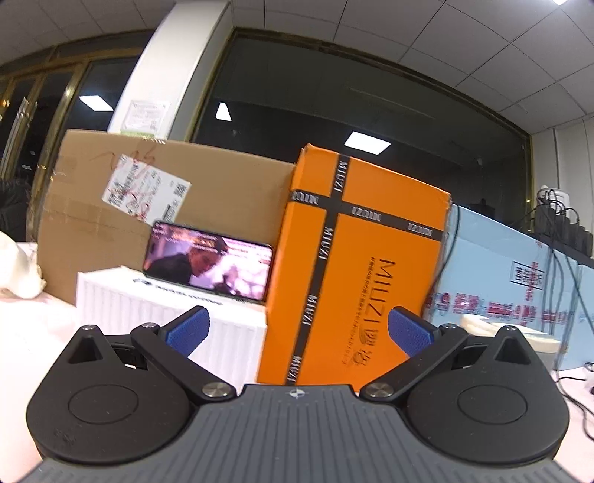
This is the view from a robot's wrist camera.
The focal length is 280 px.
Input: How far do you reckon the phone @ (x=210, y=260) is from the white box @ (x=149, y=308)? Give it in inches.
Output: roughly 4.4 inches
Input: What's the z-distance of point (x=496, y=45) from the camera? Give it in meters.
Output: roughly 1.296 meters
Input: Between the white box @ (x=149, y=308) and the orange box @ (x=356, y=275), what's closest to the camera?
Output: the white box
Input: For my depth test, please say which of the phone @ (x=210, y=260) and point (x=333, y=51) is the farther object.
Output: point (x=333, y=51)
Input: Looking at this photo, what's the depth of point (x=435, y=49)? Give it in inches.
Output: roughly 65.8 inches
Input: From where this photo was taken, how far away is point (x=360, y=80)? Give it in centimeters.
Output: roughly 232.3 centimeters
